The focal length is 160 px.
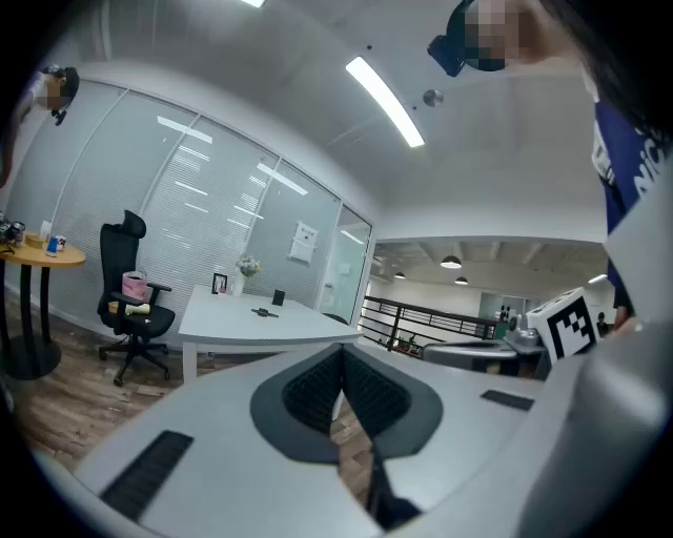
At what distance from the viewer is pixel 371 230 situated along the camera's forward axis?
2.955 metres

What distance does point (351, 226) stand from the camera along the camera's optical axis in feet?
8.656

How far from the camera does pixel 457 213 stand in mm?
2026

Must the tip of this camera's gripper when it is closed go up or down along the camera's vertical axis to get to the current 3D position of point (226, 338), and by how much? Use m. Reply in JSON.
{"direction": "down", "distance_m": 0.188}

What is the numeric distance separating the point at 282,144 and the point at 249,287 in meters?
1.772

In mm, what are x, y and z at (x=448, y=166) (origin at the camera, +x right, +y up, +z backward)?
(1968, 1851, -2229)

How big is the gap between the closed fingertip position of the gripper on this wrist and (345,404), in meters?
1.512

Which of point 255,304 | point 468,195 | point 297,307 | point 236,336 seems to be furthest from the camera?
point 468,195

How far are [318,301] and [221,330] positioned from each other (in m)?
1.730

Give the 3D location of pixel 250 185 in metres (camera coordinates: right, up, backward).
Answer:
(-0.945, 0.901, -1.464)

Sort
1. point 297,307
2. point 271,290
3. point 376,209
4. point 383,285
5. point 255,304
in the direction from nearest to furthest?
point 255,304 → point 297,307 → point 271,290 → point 376,209 → point 383,285

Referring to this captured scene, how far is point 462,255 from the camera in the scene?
16.271 feet

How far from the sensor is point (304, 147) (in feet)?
5.996

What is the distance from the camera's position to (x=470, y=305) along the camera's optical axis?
15.668 ft

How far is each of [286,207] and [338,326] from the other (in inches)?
58.42

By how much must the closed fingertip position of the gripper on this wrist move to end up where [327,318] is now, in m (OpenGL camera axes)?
(-0.098, -0.343, -1.120)

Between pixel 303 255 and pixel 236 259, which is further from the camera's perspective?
pixel 303 255

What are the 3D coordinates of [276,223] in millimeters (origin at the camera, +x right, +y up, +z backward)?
(-722, 529, -1719)

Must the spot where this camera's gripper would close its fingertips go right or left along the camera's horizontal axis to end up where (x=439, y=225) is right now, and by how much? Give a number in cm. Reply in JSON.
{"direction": "right", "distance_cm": 156.7}

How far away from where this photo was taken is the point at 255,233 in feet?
5.142

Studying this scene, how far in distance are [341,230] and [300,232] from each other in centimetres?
76.0

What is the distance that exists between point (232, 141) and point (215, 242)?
111.8 cm

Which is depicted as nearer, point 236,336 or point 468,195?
point 236,336

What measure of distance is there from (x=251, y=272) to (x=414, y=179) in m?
3.213

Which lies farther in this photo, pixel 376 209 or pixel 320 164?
pixel 376 209

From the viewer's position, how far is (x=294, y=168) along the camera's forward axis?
178.5cm

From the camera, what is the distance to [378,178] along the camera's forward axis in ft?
9.718
